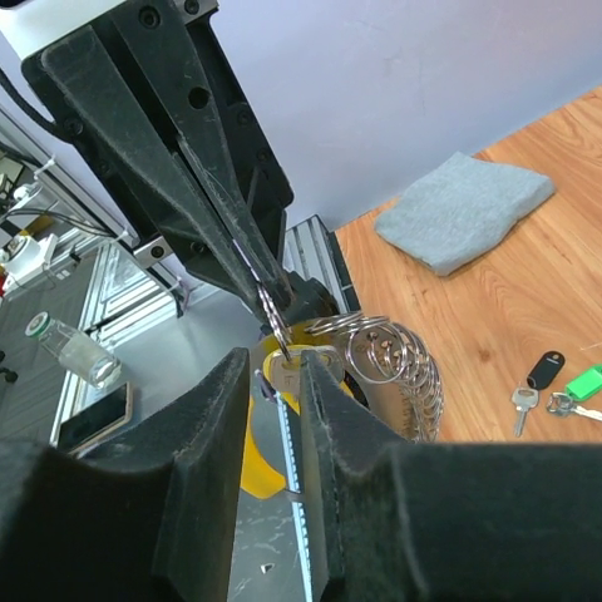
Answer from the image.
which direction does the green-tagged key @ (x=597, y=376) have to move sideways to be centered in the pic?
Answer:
left
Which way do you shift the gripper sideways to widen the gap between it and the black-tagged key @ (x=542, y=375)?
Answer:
left
